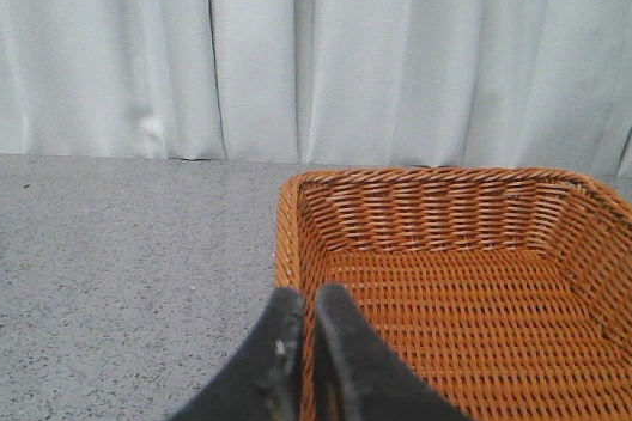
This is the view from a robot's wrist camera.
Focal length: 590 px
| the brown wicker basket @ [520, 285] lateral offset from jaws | 15 centimeters right. |
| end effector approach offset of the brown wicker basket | 27 centimeters. |
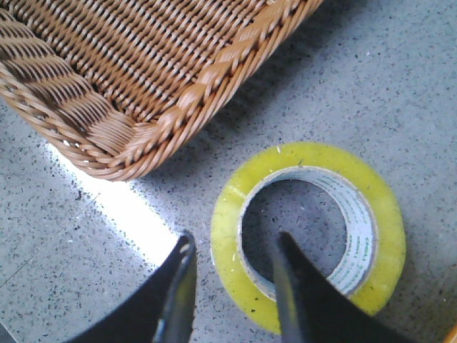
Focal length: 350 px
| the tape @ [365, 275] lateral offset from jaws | 8 centimeters right. |
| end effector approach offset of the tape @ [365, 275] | 6 centimeters. |
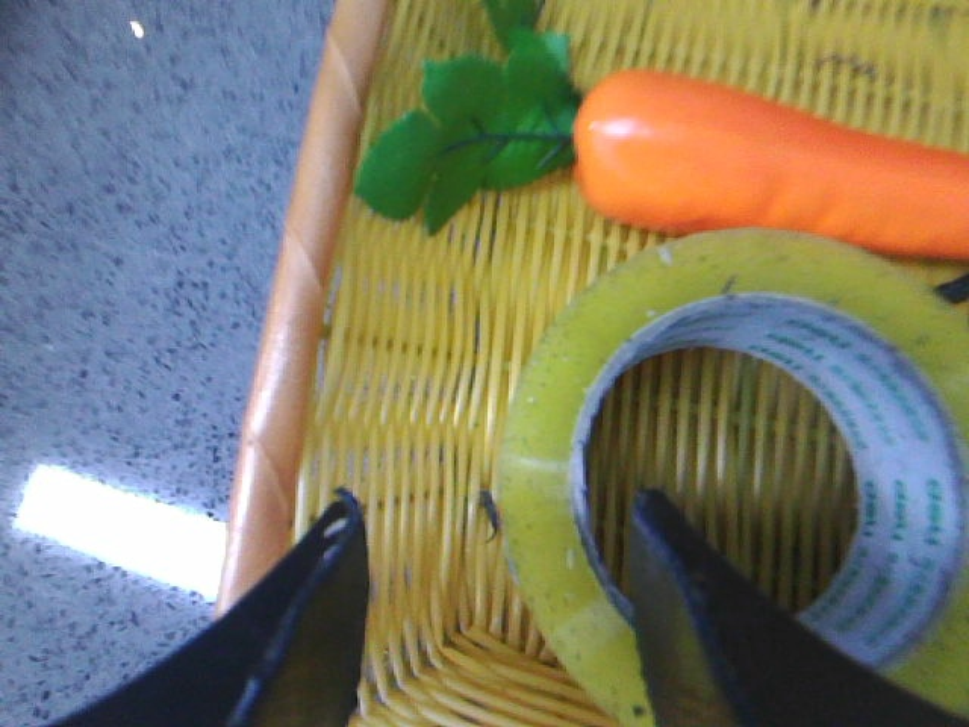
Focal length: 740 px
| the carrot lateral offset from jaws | 5 centimeters right. |
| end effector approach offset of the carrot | 9 centimeters. |
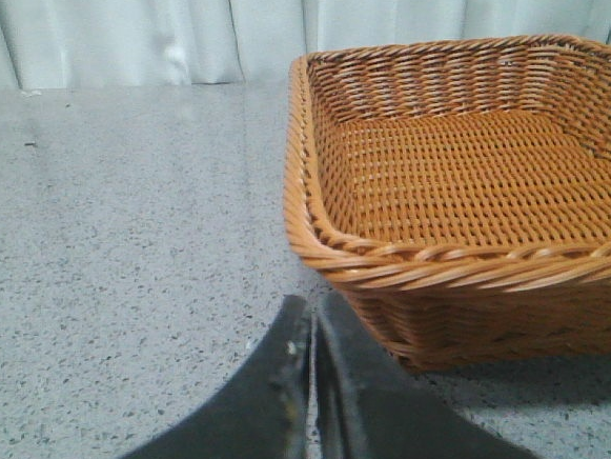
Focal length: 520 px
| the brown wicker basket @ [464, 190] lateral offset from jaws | 10 centimeters right. |
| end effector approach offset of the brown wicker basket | 21 centimeters. |
